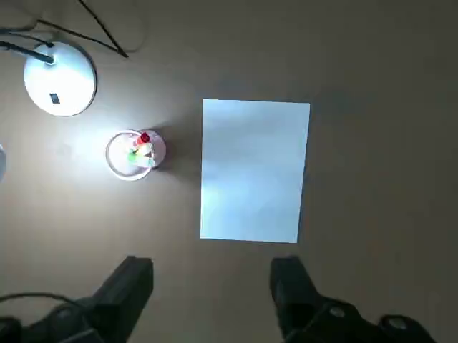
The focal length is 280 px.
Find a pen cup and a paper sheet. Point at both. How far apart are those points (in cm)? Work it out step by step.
Pen cup: pixel (134, 153), depth ≈ 52.7 cm
Paper sheet: pixel (254, 170), depth ≈ 57.6 cm
Difference across the image ≈ 23.5 cm
Depth difference = 57.6 - 52.7 = 4.9 cm
Straight-line distance = √(difference across the image² + depth difference²) = √(23.5² + 4.9²) = 24.0 cm
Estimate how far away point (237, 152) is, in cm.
56.9
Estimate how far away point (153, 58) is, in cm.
53.6
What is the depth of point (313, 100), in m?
0.546
